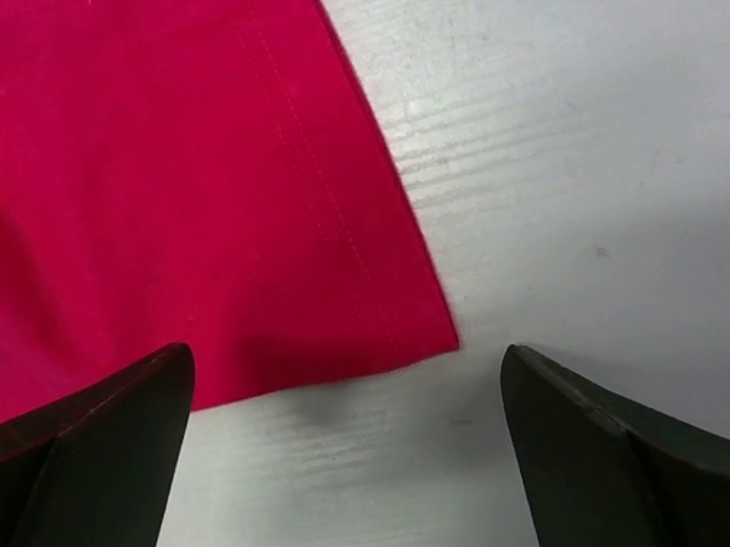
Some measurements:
What is the depth separation between the surface at (10,521) and the surface at (155,317), the farther of the two?
1: 5 centimeters 2: 10 centimeters
2
Depth to the surface at (29,16), please.
1: 17 centimeters 2: 47 centimeters 3: 11 centimeters 4: 29 centimeters
1
Estimate, in the real 3D scene, the distance from the surface at (558,187) to the surface at (497,515).
1: 5 centimeters 2: 17 centimeters 3: 9 centimeters 4: 33 centimeters
3
Depth to the surface at (459,531), please.
1: 31 centimeters 2: 8 centimeters 3: 16 centimeters
3
I want to know how far the surface at (29,16) is from the surface at (10,521).
1: 16 centimeters 2: 74 centimeters 3: 35 centimeters
1
If I'm looking through this camera, how far away is the surface at (497,515)?
1: 10 centimeters 2: 15 centimeters
2
What's the length of the vector from the surface at (371,99) to the surface at (459,531)?
1: 12 centimeters 2: 29 centimeters 3: 19 centimeters
1
